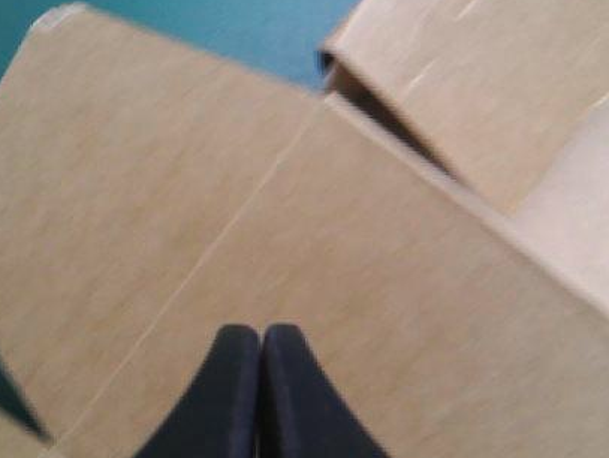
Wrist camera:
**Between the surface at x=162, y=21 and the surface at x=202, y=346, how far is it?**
0.164 meters

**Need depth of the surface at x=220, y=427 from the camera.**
0.087 meters

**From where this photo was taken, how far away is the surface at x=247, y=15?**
0.331 meters

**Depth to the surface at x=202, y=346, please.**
0.239 meters

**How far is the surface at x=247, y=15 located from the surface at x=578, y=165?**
0.158 meters

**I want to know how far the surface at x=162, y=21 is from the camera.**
0.330 meters

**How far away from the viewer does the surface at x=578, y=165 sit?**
0.326 meters

